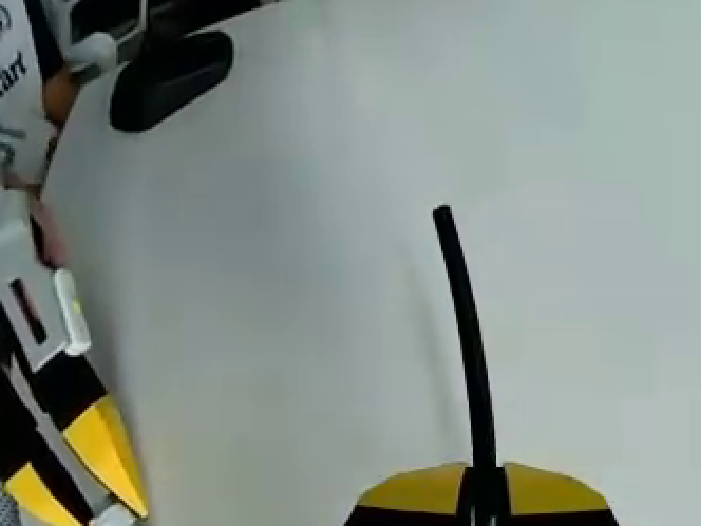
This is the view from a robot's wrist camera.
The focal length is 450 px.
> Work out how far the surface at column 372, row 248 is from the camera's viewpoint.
Somewhere near 19.5 centimetres.
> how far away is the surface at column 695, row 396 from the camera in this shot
Roughly 13.2 centimetres from the viewpoint.
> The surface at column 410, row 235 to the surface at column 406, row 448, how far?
They're about 9.0 centimetres apart.
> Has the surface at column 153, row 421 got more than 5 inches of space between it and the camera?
Yes.
